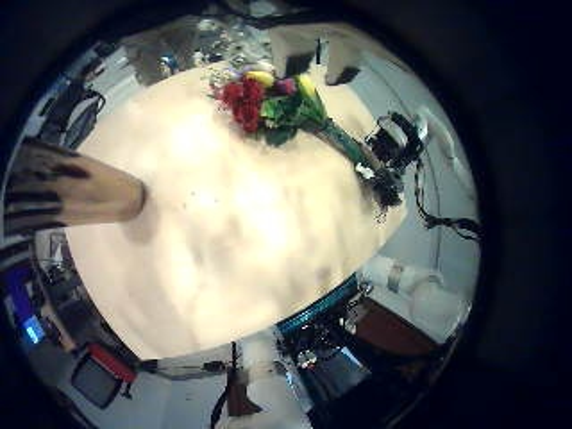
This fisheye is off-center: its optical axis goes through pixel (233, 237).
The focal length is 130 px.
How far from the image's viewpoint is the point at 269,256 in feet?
0.92

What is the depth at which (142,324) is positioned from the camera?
0.28 meters

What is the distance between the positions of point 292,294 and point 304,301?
0.167ft

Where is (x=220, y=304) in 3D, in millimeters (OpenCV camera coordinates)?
(-31, 154, 288)

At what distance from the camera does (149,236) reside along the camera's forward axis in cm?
25.8

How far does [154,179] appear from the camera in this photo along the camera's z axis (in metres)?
0.25

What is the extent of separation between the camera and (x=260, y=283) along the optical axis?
288 millimetres

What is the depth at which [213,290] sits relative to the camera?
0.28 metres

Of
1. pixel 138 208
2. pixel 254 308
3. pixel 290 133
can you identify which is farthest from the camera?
pixel 254 308

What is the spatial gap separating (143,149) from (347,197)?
521mm

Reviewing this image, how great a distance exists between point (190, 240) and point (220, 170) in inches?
6.09

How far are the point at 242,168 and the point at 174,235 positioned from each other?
0.19m

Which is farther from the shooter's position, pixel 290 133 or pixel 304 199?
pixel 304 199

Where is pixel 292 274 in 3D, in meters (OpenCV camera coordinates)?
(0.135, 0.085, 0.291)

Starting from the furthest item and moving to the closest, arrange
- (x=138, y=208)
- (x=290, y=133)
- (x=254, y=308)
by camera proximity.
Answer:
(x=254, y=308), (x=138, y=208), (x=290, y=133)

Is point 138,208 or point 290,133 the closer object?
point 290,133

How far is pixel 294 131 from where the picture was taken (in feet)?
0.63

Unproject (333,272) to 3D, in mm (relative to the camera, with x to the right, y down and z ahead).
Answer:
(264, 93, 301)

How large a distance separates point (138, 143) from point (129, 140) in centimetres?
4.0

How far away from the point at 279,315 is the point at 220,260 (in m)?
0.21

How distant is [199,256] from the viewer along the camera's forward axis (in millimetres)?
271

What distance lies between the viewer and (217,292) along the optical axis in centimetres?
28.4

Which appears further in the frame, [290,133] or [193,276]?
[193,276]
